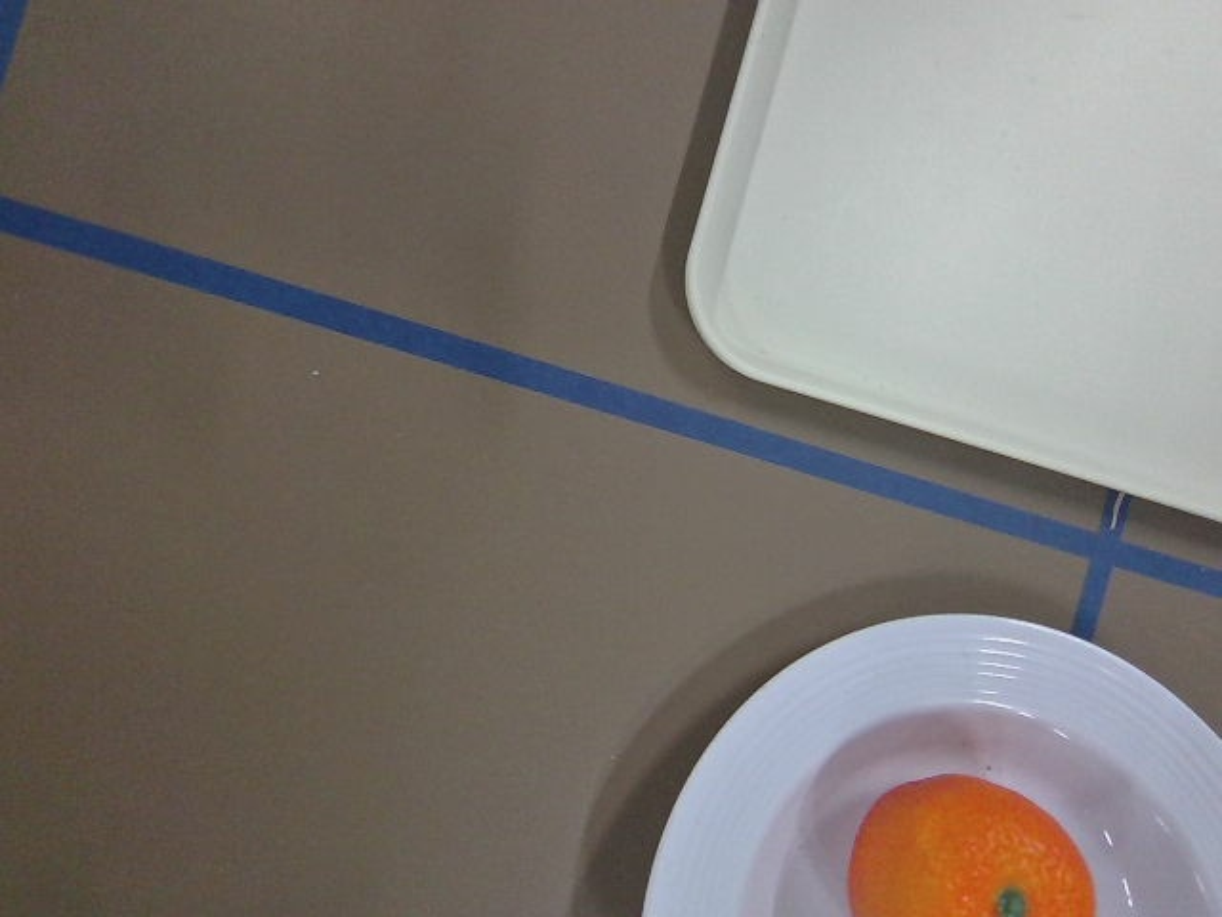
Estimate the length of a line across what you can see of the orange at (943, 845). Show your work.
True size ≈ 6.7 cm
Opposite edges: (854, 845), (1074, 845)
Apparent size = 1074 - 854 = 220 px
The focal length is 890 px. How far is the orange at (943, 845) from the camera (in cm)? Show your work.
Distance from the camera = focal length × true size / apparent size = 890 × 6.7 / 220 = 27.1 cm
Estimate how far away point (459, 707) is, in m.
0.288
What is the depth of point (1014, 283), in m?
0.317
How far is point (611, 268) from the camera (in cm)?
29.4
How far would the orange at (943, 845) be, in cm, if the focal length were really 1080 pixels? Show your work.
Distance from the camera = focal length × true size / apparent size = 1080 × 6.7 / 220 = 32.9 cm
